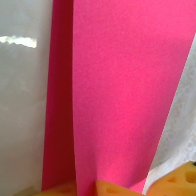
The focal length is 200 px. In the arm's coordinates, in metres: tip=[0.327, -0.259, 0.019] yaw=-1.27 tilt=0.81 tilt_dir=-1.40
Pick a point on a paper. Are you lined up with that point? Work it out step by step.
Paper: at (127, 83)
Spot straight below the gripper: (82, 183)
Offset right in the image ≈ 0.027 m
Offset up in the image ≈ 0.044 m
Image right, in the arm's axes = (cos(yaw), sin(yaw)) = (cos(-1.27), sin(-1.27)) = (0.296, -0.955)
Image up, in the arm's axes = (-sin(yaw), cos(yaw)) = (0.955, 0.296)
Move = offset right × image right + offset up × image up = 0.027 × (0.296, -0.955) + 0.044 × (0.955, 0.296) = (0.050, -0.013) m
Target = tip + move = (0.327, -0.259) + (0.050, -0.013) = (0.377, -0.272) m
Distance to move = √(0.050² + (-0.013)²) = 0.052 m
Lined up (within 0.02 m)? 0.052 ≥ 0.02, so no
